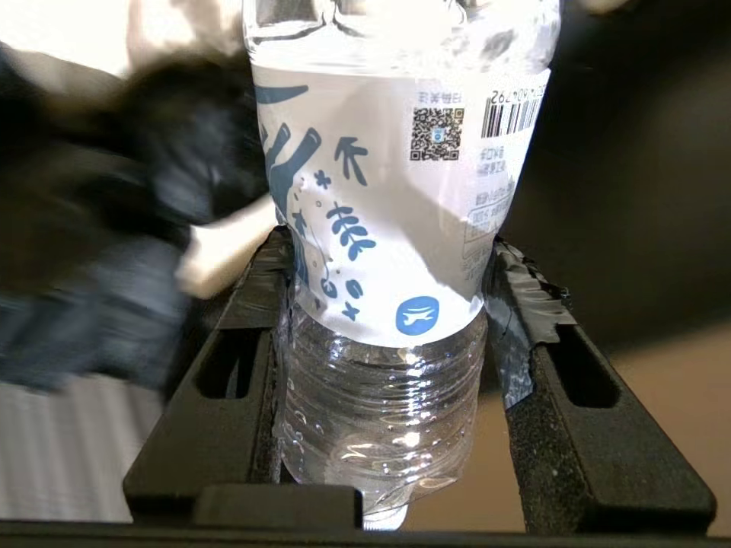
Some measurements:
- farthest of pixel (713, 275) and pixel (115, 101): Pixel (713, 275).
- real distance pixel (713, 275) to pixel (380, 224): 14 inches.
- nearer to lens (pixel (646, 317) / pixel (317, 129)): Pixel (317, 129).
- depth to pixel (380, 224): 4 inches.
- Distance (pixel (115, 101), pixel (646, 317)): 15 inches.
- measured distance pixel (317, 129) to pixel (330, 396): 3 inches.
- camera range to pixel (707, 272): 15 inches.
